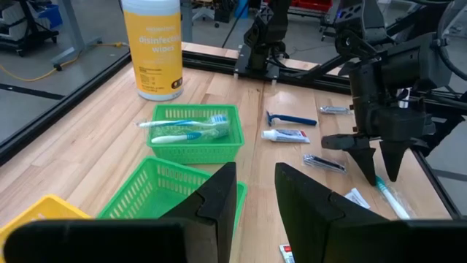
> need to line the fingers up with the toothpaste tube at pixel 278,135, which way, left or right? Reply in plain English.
Right, no doubt.
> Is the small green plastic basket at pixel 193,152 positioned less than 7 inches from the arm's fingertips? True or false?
False.
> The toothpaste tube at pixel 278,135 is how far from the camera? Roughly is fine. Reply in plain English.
Roughly 18 inches from the viewpoint.
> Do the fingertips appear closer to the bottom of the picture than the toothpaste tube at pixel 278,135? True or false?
True.
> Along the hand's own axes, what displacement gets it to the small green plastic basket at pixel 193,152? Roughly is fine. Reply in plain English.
Move the gripper 3 inches to the left, 4 inches down and 10 inches forward.
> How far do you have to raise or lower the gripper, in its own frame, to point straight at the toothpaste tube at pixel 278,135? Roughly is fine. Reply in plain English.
For the arm to point straight at the toothpaste tube at pixel 278,135, its up/down shift in the tool frame is 4 inches down.
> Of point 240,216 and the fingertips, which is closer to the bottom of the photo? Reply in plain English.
Point 240,216 is nearer the bottom of the photo than the fingertips.
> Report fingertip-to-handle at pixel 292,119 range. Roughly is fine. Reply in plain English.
That's about 17 inches.
